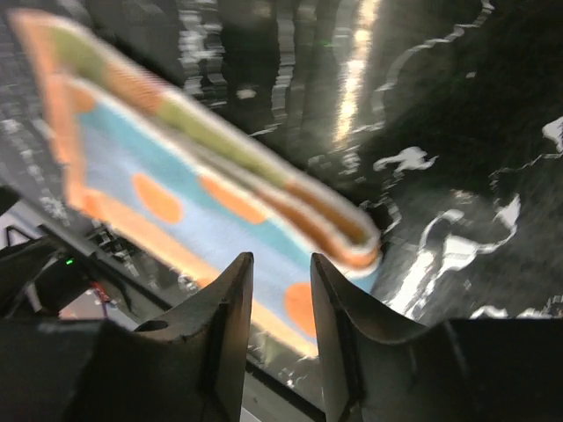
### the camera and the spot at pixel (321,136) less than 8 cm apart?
no

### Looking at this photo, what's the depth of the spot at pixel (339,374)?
7.4 cm

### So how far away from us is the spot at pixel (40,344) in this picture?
3.3 cm

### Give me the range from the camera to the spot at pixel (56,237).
52.2 cm

